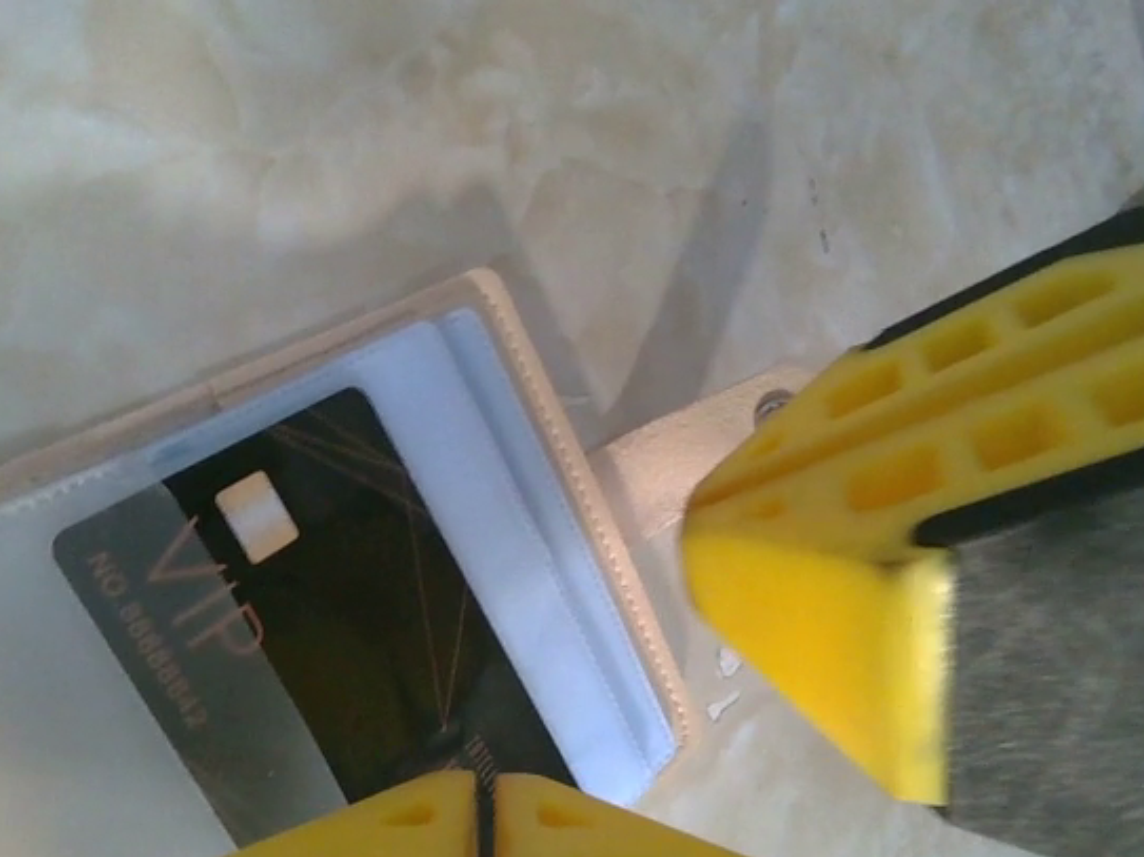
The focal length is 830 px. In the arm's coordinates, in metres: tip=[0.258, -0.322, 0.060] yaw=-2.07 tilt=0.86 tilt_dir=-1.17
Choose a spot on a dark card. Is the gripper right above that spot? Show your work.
Dark card: pixel (317, 651)
Where the gripper would land: (359, 781)
Offset right in the picture ~ -0.006 m
Offset up in the picture ~ 0.018 m
Picture right, in the arm's axes = (cos(yaw), sin(yaw)) = (cos(-2.07), sin(-2.07)) = (-0.479, -0.878)
Picture up, in the arm's axes = (-sin(yaw), cos(yaw)) = (0.878, -0.479)
Move = offset right * picture right + offset up * picture up = -0.006 * (-0.479, -0.878) + 0.018 * (0.878, -0.479) = (0.019, -0.003) m
Target = tip + move = (0.258, -0.322) + (0.019, -0.003) = (0.277, -0.325) m
Length of the move = sqrt(0.019**2 + (-0.003)**2) = 0.019 m
Lined up (within 0.02 m)? 0.019 < 0.02, so yes
